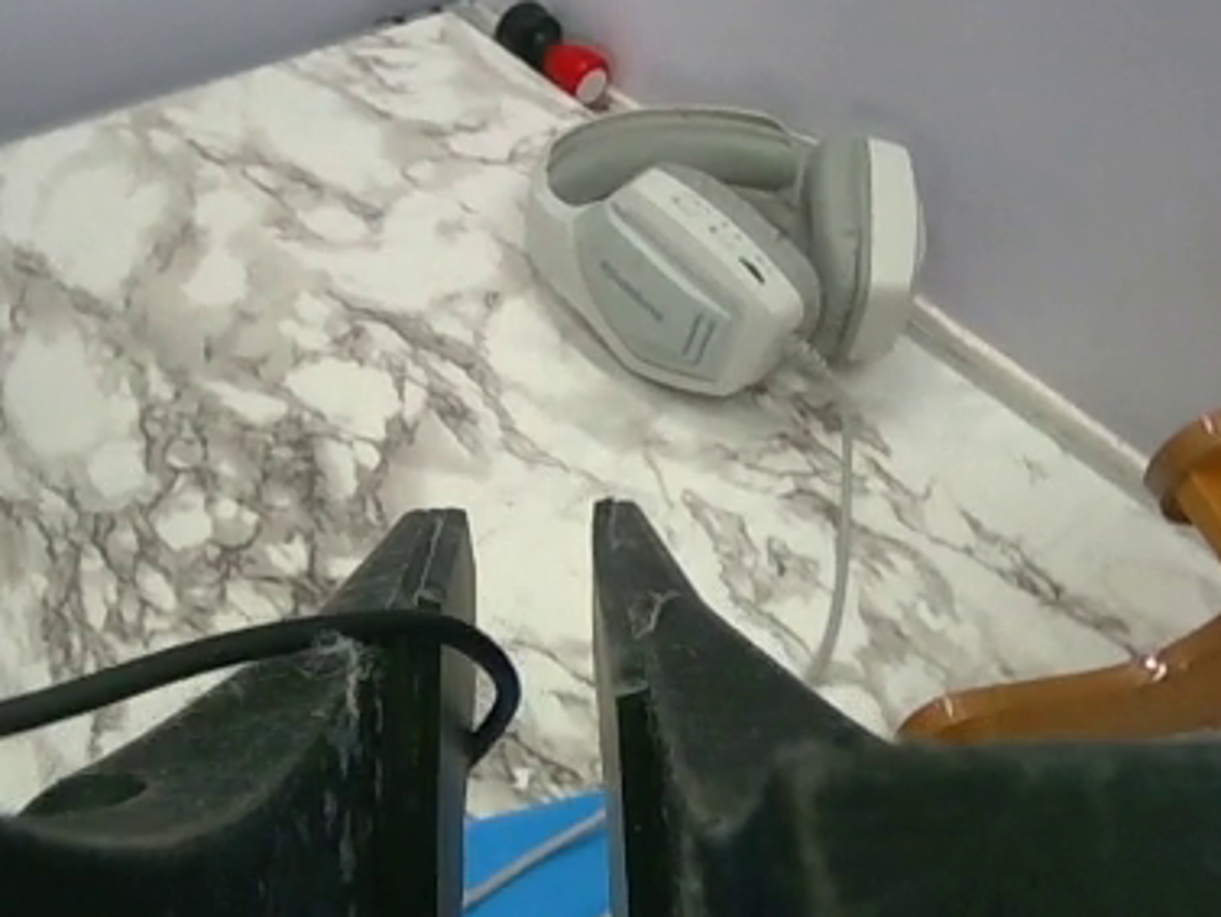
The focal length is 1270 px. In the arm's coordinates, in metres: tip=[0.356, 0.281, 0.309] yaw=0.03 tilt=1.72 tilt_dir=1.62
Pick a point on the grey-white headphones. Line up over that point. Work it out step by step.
Grey-white headphones: at (710, 234)
Spot straight below the gripper: below the image
Gap right in the image ≈ 0.083 m
Gap up in the image ≈ 0.344 m
Image right, in the arm's axes = (cos(yaw), sin(yaw)) = (cos(0.03), sin(0.03)) = (1.000, 0.030)
Image up, in the arm's axes = (-sin(yaw), cos(yaw)) = (-0.030, 1.000)
Move = gap right × image right + gap up × image up = 0.083 × (1.000, 0.030) + 0.344 × (-0.030, 1.000) = (0.073, 0.346) m
Goal = tip + move = (0.356, 0.281) + (0.073, 0.346) = (0.429, 0.627) m
Length of the move = √(0.073² + 0.346²) = 0.354 m
Lined up already (within 0.02 m)? 0.354 ≥ 0.02, so no
